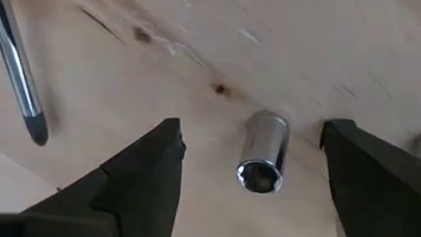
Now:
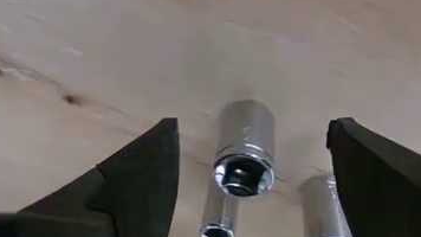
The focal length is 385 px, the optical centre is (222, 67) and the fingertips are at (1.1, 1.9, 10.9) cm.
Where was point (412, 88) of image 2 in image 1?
out of view
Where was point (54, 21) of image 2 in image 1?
out of view
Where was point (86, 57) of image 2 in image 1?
[262, 47]
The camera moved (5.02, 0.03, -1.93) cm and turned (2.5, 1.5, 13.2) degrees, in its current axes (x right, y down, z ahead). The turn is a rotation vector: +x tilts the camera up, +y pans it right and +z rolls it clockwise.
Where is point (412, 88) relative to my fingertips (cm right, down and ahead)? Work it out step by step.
Same point in image 1: out of view, so can't triangulate
Depth by eye ≈ 11.3 cm
Right of the camera = (x - centre x) * depth / focal length = (412 - 222) * 11.3 / 385 = 5.6 cm
Down from the camera = (y - centre y) * depth / focal length = (88 - 67) * 11.3 / 385 = 0.6 cm
From the fingertips = (right, down, depth) - fingertips = (5.6, 0.6, 11.3) - (1.1, 1.9, 10.9) = (4.5, -1.3, 0.4) cm
Between the fingers? maybe
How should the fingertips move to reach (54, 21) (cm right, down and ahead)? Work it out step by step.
Same point in image 1: out of view, so can't triangulate
Depth by eye ≈ 11.7 cm
Right of the camera = (x - centre x) * depth / focal length = (54 - 222) * 11.7 / 385 = -5.1 cm
Down from the camera = (y - centre y) * depth / focal length = (21 - 67) * 11.7 / 385 = -1.4 cm
From the fingertips = (right, down, depth) - fingertips = (-5.1, -1.4, 11.7) - (1.1, 1.9, 10.9) = (-6.2, -3.3, 0.8) cm
Between the fingers? no
